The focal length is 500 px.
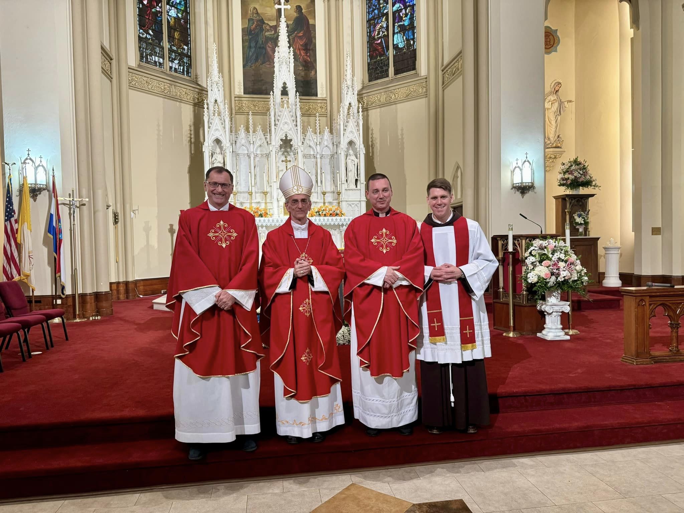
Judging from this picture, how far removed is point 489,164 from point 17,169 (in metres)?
8.25

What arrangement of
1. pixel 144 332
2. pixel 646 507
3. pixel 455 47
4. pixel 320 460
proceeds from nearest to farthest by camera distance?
pixel 646 507, pixel 320 460, pixel 144 332, pixel 455 47

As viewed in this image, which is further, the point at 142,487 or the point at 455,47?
the point at 455,47

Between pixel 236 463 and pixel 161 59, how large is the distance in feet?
41.9

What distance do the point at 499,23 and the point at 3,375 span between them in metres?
9.57

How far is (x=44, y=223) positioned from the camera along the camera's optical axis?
27.3ft

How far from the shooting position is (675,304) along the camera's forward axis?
17.0 feet

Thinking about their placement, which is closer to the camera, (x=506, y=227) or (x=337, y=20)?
(x=506, y=227)

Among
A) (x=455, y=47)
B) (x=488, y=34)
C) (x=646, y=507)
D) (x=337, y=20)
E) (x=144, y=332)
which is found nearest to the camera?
(x=646, y=507)

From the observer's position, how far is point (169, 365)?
5.33m

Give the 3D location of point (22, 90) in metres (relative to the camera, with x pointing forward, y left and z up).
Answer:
(8.33, 5.33, 2.77)

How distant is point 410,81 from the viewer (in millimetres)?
14070

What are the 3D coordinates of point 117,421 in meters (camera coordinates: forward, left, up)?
(3.73, 1.67, -1.23)

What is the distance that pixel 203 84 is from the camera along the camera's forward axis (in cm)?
1440

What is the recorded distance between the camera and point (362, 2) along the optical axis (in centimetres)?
1506

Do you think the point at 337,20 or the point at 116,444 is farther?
the point at 337,20

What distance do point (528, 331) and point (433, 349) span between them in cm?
367

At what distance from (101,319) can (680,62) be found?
479 inches

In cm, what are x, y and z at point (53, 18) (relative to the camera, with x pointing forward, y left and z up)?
(841, 485, 400)

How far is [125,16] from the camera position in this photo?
1220 cm

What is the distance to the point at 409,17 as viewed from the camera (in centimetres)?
1427

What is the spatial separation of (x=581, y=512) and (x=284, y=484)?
182cm

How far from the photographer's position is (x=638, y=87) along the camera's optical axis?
1074 cm
